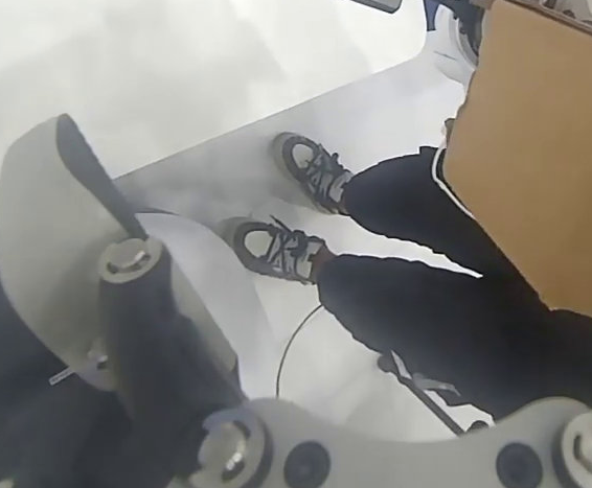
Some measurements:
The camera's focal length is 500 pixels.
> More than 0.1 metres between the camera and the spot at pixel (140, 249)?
no
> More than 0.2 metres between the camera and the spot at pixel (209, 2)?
yes
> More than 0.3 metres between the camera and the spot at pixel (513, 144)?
no
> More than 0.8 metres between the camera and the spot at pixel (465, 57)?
no
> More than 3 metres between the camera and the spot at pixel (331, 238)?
no
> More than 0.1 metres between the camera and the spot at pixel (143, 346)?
no
